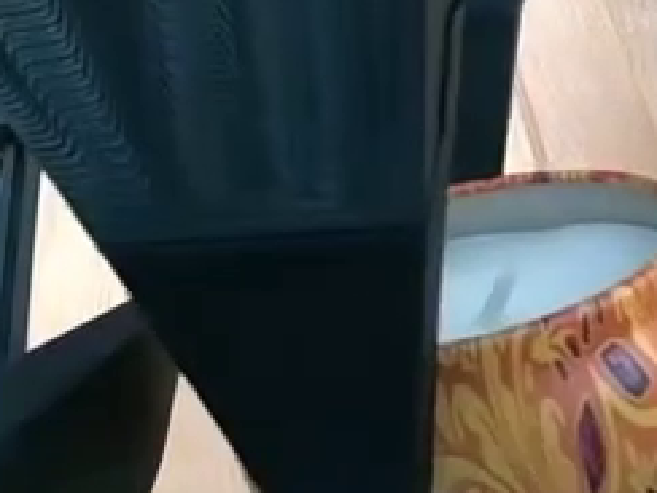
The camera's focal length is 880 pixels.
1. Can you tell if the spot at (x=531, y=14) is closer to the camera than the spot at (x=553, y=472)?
nope
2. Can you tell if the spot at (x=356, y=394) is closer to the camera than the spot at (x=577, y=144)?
yep
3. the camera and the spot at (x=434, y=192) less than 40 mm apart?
nope
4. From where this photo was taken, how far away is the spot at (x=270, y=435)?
82 mm
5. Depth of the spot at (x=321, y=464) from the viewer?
83 mm
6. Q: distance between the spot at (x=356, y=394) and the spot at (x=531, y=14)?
357 mm
